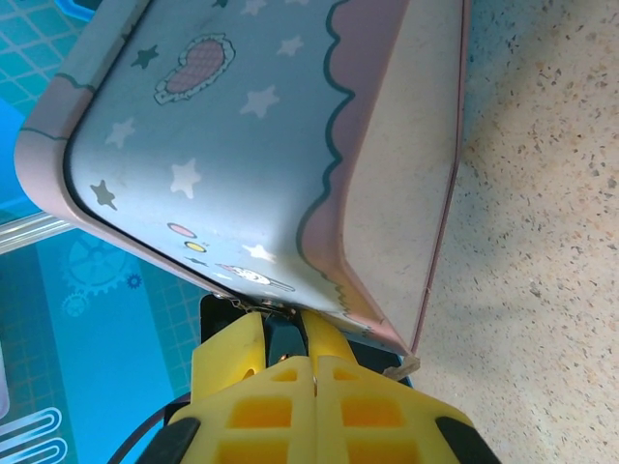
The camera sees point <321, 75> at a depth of 6.4 centimetres.
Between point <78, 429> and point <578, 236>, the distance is 82.4 centimetres.
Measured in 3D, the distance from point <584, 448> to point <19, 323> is 88.7 centimetres.
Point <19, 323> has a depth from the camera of 72.8 centimetres.
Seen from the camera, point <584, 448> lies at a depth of 20.9 centimetres.
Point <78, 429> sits 67.9 centimetres from the camera.
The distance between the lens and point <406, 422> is 6.3 centimetres.
